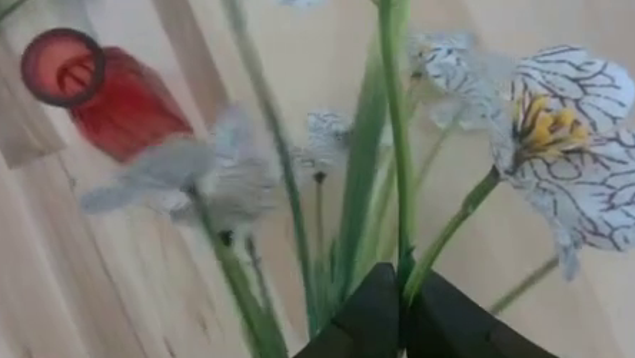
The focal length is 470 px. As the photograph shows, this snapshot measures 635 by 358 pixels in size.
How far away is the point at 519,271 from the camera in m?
0.18

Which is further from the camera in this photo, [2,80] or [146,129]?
[2,80]

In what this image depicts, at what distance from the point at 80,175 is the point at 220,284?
0.12 m

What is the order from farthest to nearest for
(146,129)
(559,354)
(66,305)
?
(66,305) > (146,129) > (559,354)

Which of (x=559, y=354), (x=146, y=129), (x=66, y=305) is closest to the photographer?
(x=559, y=354)

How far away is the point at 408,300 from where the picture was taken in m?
0.09

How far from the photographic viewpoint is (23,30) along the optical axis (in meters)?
0.34

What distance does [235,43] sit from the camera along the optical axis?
1.114 ft

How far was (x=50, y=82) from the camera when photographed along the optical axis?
0.741 feet

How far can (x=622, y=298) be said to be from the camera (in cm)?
18.1

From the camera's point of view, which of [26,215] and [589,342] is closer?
[589,342]

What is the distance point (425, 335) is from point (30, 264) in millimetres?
323

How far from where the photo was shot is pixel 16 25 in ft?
1.11

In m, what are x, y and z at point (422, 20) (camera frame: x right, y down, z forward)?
(0.044, -0.065, 0.191)

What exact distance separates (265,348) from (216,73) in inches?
7.67

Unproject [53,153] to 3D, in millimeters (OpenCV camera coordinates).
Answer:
(-178, -17, 329)

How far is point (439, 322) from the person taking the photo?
0.07 metres

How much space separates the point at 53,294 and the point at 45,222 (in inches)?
1.90

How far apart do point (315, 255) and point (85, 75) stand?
177 mm

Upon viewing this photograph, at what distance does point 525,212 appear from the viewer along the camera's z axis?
185 mm

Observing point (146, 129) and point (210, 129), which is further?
point (210, 129)

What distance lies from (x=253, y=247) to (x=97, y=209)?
108 mm

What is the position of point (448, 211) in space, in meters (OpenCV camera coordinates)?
(0.054, 0.013, 0.187)
